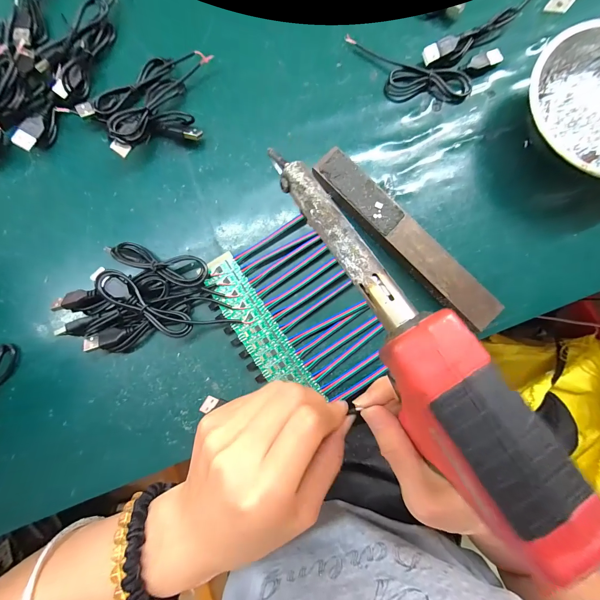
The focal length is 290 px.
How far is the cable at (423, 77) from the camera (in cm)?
26.0
